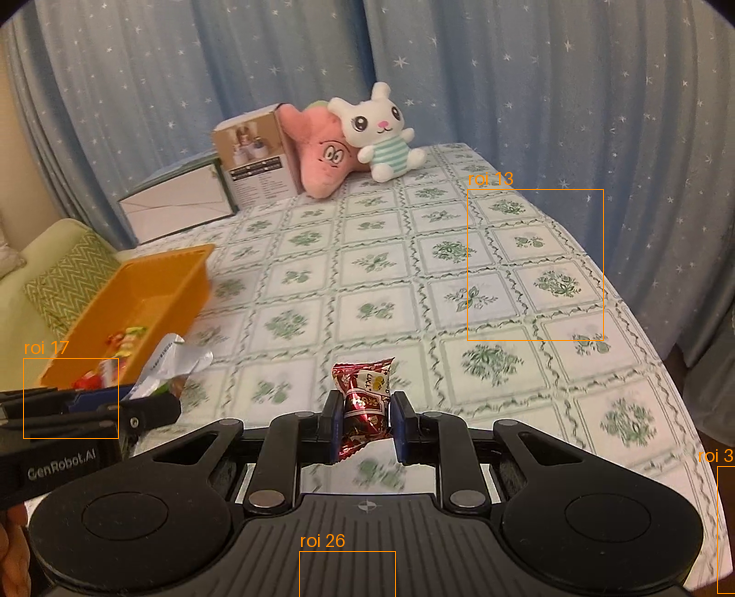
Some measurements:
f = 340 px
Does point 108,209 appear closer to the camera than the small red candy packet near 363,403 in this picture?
No.

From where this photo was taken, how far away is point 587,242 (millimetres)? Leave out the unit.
838

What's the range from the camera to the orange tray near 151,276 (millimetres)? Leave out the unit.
462

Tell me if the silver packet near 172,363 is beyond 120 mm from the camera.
Yes.

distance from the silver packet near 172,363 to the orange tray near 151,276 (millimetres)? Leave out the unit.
365

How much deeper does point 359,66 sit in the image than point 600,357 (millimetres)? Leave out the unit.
366

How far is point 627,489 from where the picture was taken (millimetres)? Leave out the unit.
49

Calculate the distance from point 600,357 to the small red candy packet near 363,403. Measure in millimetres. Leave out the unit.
244

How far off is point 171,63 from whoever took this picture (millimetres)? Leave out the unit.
669

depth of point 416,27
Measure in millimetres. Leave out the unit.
533

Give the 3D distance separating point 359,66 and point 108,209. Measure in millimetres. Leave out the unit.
1232

